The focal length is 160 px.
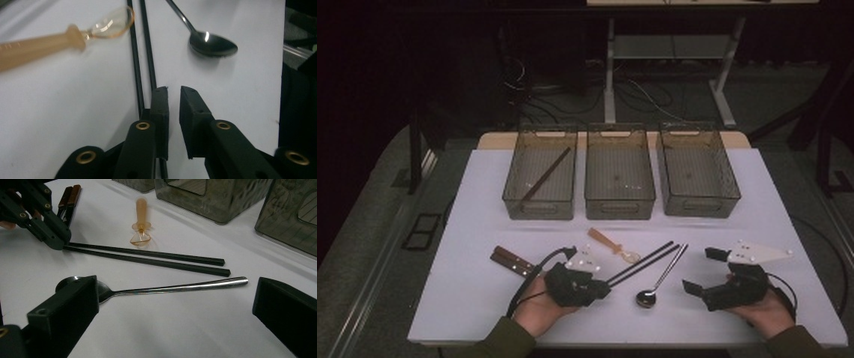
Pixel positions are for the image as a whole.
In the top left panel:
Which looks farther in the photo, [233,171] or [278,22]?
[278,22]

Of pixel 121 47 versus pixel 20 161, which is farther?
pixel 121 47

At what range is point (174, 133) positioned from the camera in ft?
0.39

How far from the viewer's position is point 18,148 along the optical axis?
0.339 ft

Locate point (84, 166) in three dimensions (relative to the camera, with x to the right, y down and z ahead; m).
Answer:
(-0.024, 0.025, 0.052)

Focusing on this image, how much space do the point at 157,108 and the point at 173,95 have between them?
5.6cm

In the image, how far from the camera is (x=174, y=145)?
0.385ft

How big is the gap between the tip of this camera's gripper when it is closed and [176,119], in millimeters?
15

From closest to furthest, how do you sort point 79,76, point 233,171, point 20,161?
point 233,171 → point 20,161 → point 79,76

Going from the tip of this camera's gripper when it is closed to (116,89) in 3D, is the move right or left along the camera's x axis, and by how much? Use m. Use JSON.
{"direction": "left", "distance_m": 0.043}

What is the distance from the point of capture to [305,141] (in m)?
0.22

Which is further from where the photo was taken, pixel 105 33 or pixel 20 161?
pixel 105 33

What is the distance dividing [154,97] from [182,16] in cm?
12.4

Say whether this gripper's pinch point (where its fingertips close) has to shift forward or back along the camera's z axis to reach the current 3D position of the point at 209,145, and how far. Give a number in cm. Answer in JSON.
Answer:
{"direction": "back", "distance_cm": 4.4}

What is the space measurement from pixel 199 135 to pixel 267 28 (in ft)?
0.60

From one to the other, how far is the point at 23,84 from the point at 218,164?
143mm

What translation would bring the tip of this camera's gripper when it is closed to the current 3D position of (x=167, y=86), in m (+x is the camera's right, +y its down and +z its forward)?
(-0.002, -0.010, 0.024)

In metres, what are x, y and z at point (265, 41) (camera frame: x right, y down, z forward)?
(0.119, -0.054, 0.179)

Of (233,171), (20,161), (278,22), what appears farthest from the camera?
(278,22)

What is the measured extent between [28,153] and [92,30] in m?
0.11

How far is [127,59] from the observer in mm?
145

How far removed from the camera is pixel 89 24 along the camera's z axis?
0.512 ft

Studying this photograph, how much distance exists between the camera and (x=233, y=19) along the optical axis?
18.8 centimetres

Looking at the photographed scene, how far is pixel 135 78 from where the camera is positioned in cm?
13.7

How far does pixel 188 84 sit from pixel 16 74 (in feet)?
0.45

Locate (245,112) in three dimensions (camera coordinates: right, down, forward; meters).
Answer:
(0.074, 0.019, 0.137)

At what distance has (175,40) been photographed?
0.16m
